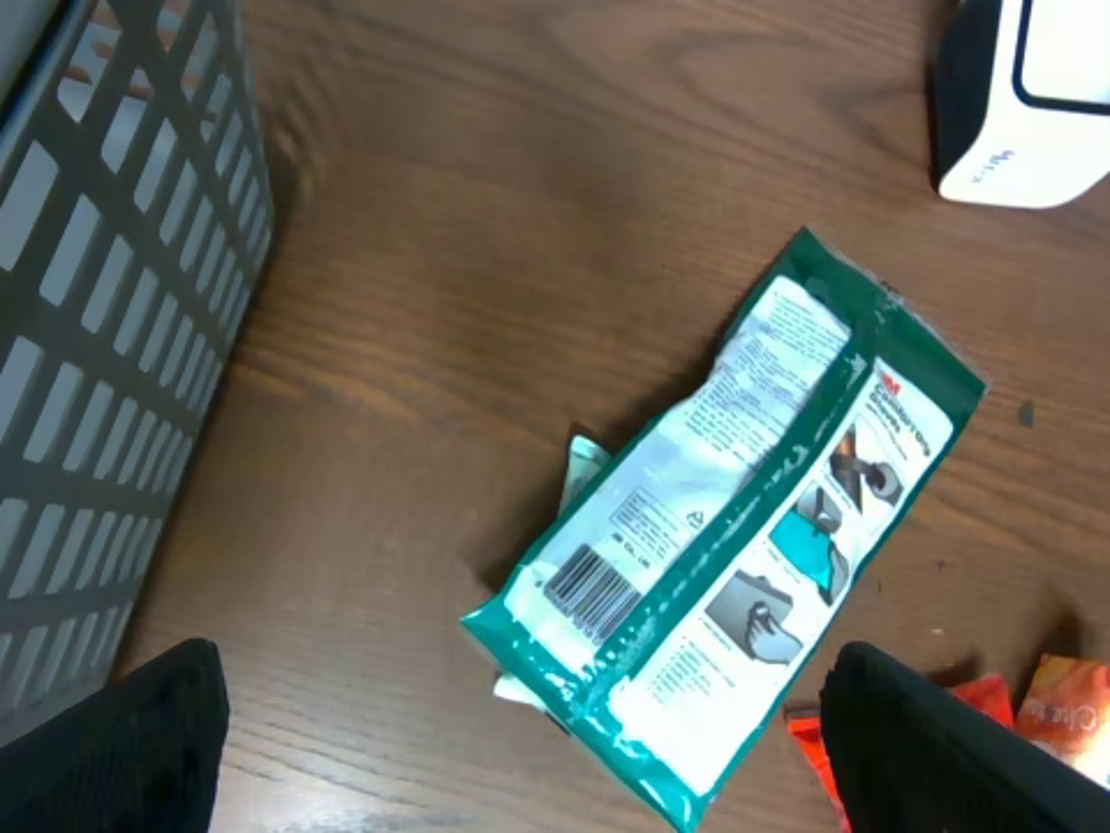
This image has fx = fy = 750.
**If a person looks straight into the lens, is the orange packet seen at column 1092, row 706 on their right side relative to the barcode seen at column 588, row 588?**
No.

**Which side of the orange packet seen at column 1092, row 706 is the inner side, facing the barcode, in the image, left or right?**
Left.

